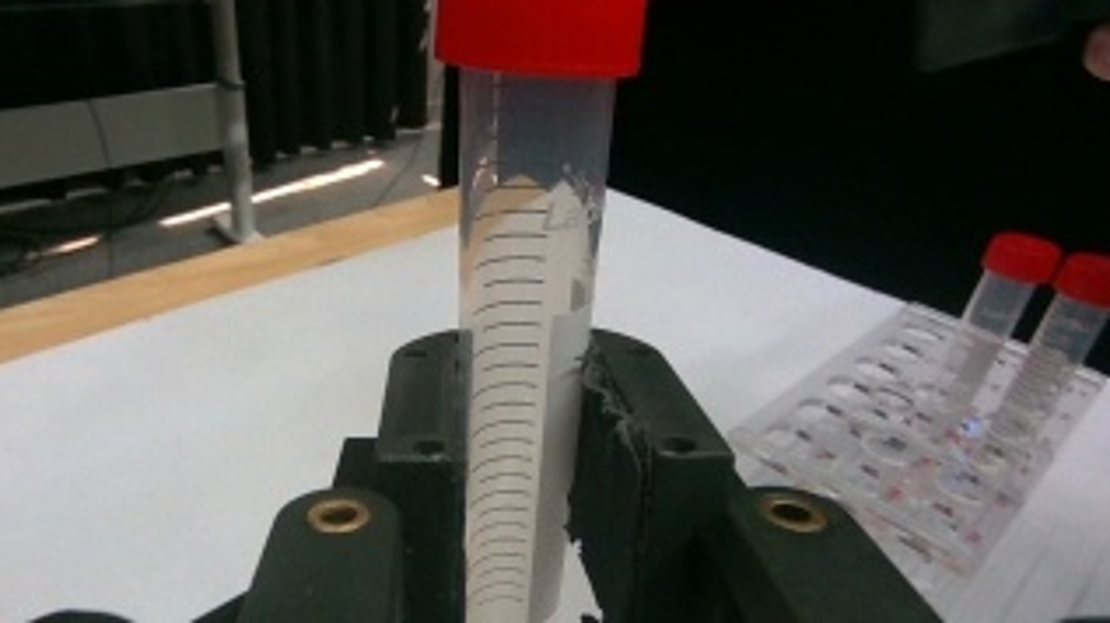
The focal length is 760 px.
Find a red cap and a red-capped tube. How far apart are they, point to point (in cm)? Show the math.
Red cap: at (540, 12), depth: about 6.6 cm
Red-capped tube: at (530, 302), depth: about 7.9 cm
Difference in the image plane: about 2.4 cm
Depth difference = 7.9 - 6.6 = 1.3 cm
Straight-line distance = sqrt(difference in the image plane^2 + depth difference^2) = sqrt(2.4^2 + 1.3^2) = 2.7 cm
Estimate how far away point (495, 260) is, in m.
0.078
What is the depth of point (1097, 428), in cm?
39.9
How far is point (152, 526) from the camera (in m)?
0.305
